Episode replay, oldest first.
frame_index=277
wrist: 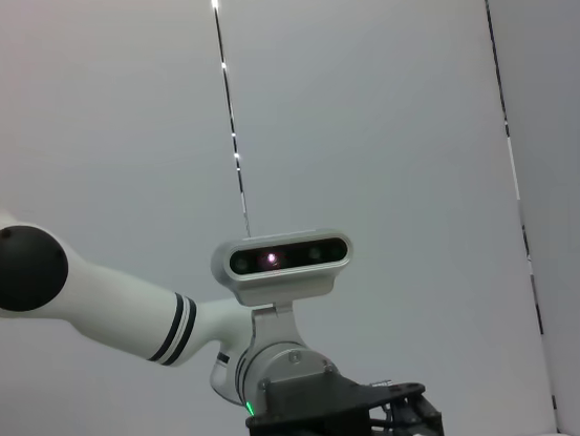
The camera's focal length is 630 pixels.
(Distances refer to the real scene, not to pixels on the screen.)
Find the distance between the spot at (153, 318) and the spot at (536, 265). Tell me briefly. 64.2 cm
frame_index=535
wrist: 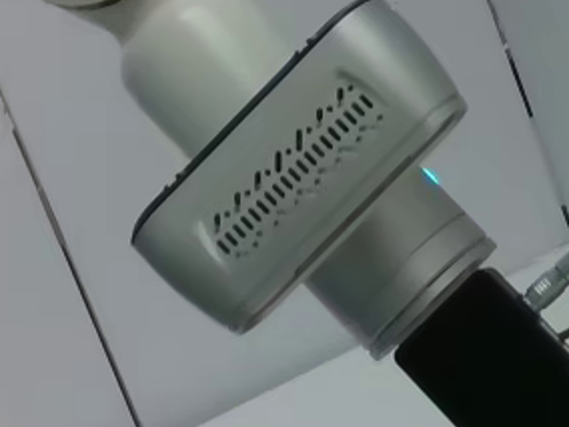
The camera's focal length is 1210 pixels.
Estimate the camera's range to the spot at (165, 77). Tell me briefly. Somewhere near 43.8 cm.
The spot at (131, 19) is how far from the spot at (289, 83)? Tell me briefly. Just about 9.8 cm.
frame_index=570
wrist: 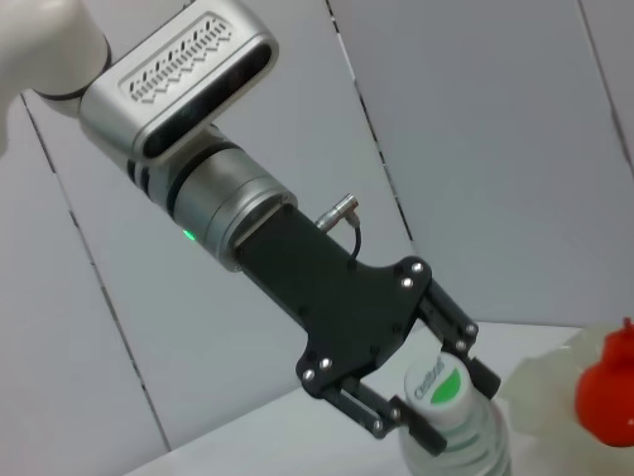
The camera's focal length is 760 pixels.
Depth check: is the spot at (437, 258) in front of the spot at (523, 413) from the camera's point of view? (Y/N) N
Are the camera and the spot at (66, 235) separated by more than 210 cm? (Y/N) N
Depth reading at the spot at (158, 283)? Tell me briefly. The camera is 95.0 cm from the spot at (158, 283).
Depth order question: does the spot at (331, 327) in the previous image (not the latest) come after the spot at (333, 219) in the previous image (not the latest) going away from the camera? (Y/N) Y
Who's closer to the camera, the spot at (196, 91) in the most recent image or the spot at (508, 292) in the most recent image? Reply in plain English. Should be the spot at (196, 91) in the most recent image.
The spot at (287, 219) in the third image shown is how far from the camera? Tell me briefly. 43.2 cm, roughly.
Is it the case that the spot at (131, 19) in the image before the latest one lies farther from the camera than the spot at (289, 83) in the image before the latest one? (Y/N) Y
